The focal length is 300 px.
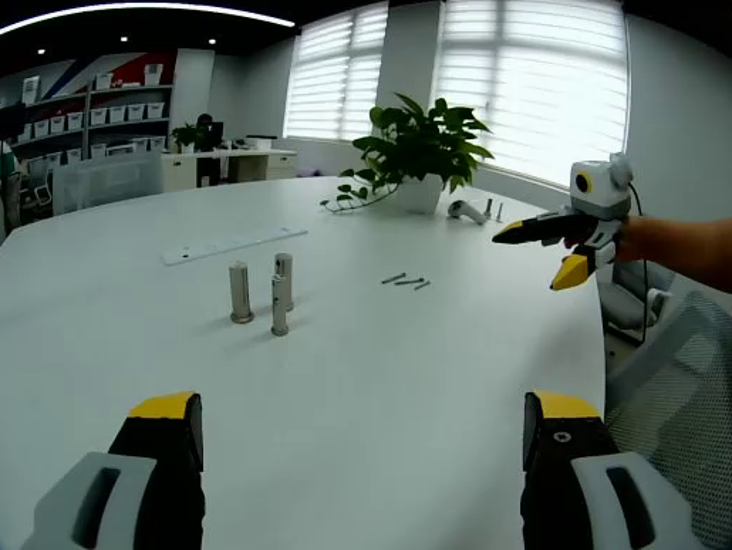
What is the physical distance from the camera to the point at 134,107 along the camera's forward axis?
304.8 centimetres

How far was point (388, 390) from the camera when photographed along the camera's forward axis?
0.246m

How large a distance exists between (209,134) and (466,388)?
364.4 cm

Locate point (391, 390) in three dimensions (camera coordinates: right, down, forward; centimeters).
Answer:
(2.3, 10.0, 24.7)

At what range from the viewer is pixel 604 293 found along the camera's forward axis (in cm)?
118.5

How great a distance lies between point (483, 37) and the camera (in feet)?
6.012

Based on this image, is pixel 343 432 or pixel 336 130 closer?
pixel 343 432

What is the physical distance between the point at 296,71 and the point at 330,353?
14.620 feet

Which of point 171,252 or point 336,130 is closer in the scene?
point 171,252

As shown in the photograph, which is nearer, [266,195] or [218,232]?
[218,232]

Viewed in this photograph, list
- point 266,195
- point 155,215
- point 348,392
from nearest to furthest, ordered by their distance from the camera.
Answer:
point 348,392 → point 155,215 → point 266,195

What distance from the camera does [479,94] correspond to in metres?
2.054

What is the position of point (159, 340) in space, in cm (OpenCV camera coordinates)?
(-20.7, 6.8, 24.6)

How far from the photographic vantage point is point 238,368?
0.240 metres

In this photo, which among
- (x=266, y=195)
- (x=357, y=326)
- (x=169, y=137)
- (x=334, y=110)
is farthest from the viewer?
(x=169, y=137)

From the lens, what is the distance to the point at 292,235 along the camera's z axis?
1.863 ft

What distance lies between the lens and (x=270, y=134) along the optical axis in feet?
13.339

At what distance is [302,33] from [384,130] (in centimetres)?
396.0

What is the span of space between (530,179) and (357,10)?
2.864m

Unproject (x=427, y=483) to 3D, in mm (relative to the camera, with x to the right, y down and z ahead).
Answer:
(42, 142, 165)

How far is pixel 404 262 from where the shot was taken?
517 millimetres

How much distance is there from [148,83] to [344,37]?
10.390ft

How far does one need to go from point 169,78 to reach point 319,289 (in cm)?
542.2
